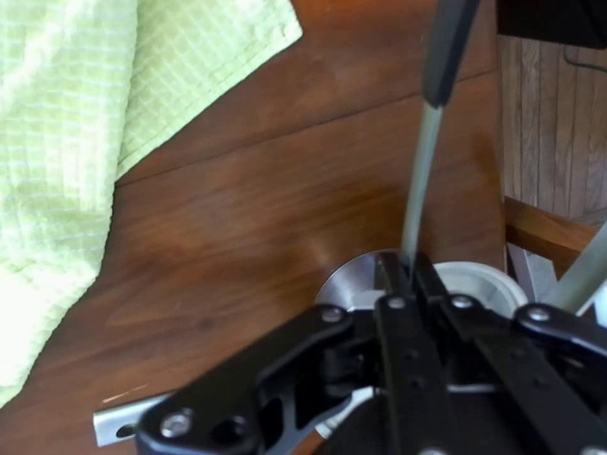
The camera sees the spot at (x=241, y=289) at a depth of 39.4 centimetres.
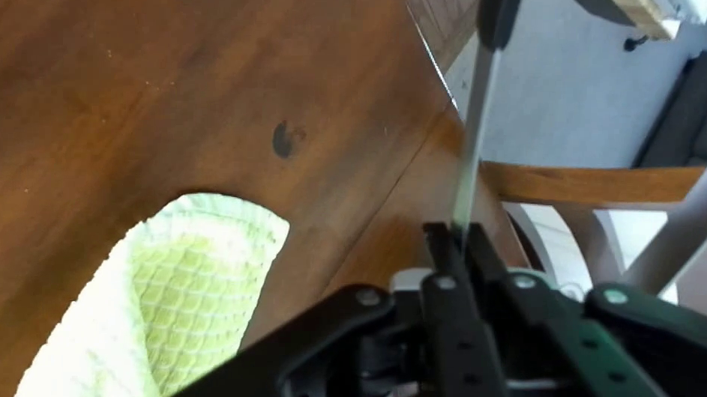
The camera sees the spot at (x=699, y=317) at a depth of 11.4 centimetres.
